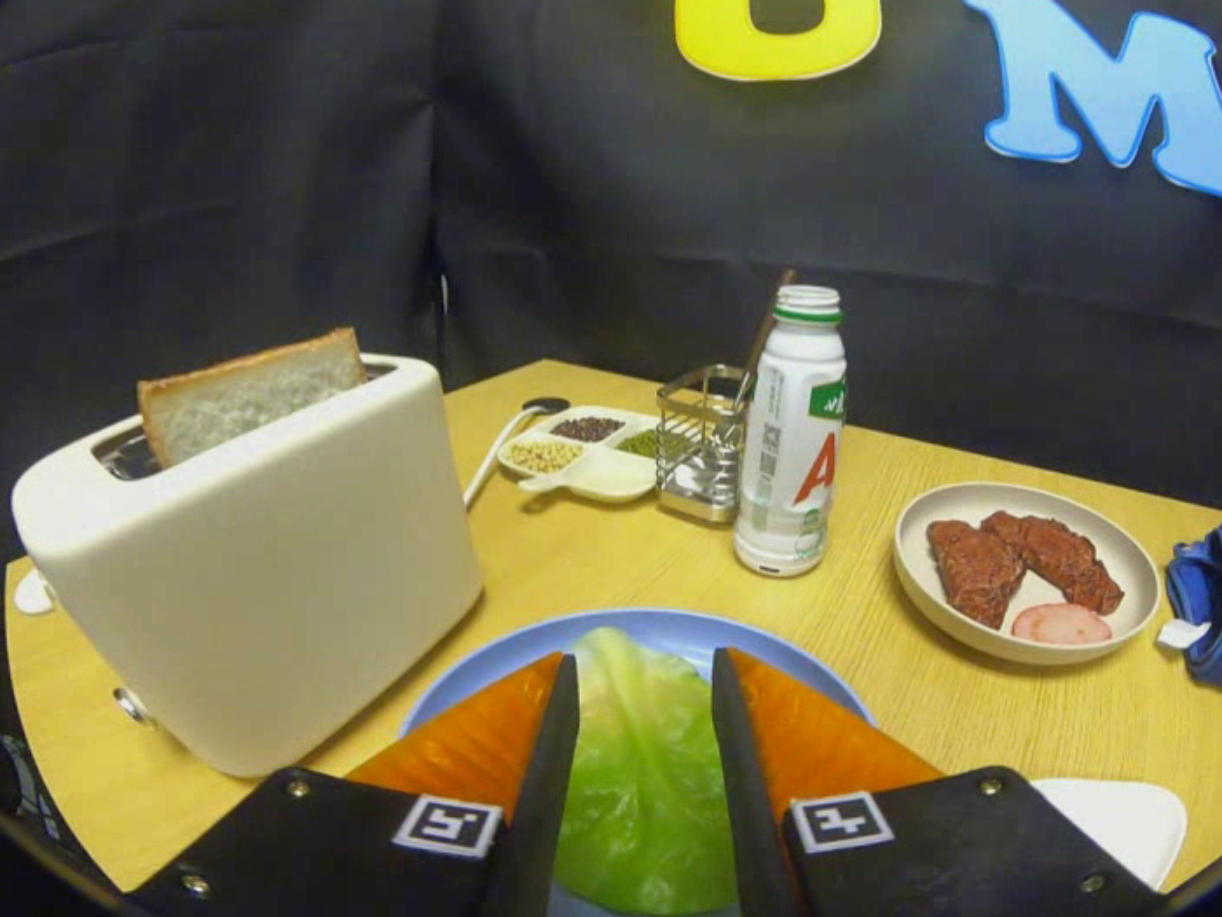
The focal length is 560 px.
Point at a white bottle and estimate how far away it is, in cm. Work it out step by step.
Pixel: (791, 432)
Opposite edges: (746, 424), (841, 437)
Span in pixels = sqrt((841 - 746)^2 + (437 - 424)^2) = 96 px
Real span ≈ 5.8 cm
Distance = focal length * real span / span in pixels = 560 * 5.8 / 96 = 33.8 cm
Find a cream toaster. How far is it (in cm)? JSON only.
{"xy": [260, 572], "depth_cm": 16.7}
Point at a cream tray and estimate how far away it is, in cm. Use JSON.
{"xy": [1025, 619], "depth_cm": 27.0}
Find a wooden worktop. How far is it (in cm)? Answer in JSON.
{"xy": [592, 572], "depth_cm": 35.9}
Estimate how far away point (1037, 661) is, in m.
0.229
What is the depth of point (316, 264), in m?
0.735
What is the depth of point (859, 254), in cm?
59.4
